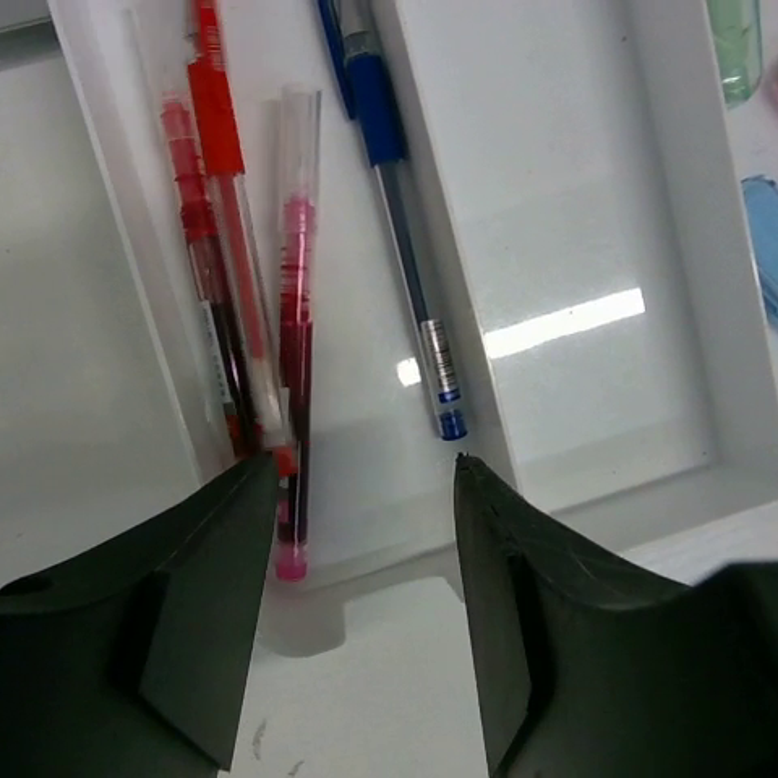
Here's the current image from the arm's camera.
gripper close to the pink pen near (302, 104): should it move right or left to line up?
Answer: left
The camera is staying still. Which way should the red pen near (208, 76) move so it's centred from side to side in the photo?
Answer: right
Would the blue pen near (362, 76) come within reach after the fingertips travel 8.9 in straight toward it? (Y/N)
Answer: Y
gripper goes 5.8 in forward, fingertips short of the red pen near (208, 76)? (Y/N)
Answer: N
